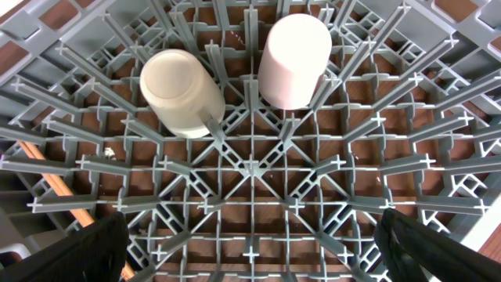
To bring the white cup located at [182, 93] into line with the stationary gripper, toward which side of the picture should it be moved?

right

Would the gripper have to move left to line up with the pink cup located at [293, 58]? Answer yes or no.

no

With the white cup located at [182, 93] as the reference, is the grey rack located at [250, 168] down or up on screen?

down

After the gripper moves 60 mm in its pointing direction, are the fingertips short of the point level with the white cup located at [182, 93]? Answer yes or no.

yes

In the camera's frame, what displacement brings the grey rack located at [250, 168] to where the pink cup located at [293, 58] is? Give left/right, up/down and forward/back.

right 38 mm; up 104 mm; back 62 mm

